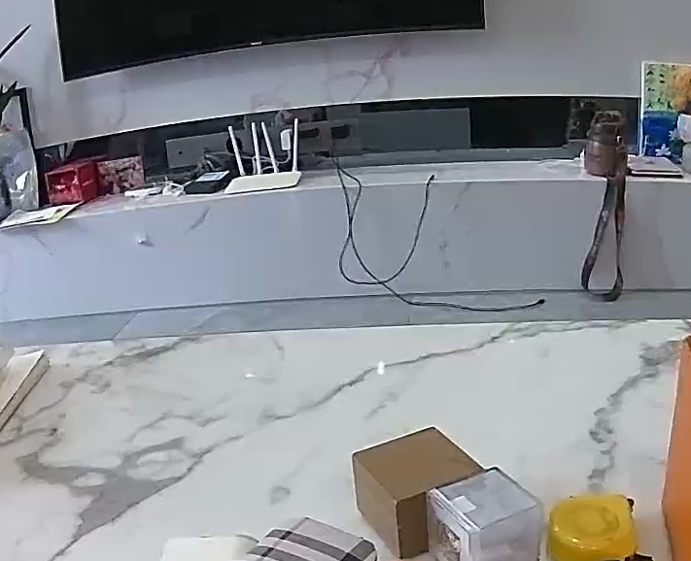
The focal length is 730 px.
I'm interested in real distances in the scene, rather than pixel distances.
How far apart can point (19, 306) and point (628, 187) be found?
5.935ft

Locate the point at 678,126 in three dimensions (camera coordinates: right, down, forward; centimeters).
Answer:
(88.7, -44.9, 181.2)

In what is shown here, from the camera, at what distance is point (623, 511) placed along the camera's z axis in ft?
1.271

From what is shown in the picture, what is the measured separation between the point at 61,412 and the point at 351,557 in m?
0.394

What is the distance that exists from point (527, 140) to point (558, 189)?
0.286 m

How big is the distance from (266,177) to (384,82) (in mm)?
422

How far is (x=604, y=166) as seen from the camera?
5.838 ft

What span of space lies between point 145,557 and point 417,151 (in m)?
1.763

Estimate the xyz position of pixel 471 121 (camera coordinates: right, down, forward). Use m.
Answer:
(0.348, -0.458, 2.021)

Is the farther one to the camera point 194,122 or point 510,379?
point 194,122

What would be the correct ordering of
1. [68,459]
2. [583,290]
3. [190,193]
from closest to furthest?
[68,459] < [583,290] < [190,193]

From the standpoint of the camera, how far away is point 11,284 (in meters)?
2.127

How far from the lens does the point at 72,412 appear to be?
2.073 ft

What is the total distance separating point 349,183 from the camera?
186.5cm

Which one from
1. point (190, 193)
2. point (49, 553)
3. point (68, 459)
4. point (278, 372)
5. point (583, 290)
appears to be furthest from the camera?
point (190, 193)

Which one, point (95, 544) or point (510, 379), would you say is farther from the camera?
point (510, 379)

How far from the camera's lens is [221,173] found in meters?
2.075

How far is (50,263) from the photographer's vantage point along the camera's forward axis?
2.078 meters

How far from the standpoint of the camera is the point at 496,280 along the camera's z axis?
74.00 inches

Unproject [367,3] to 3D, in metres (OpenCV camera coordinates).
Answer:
(0.044, -0.747, 1.855)

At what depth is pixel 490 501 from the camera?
37.4 cm

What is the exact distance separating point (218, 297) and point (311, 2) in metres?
0.849

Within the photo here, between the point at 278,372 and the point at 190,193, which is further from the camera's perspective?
the point at 190,193
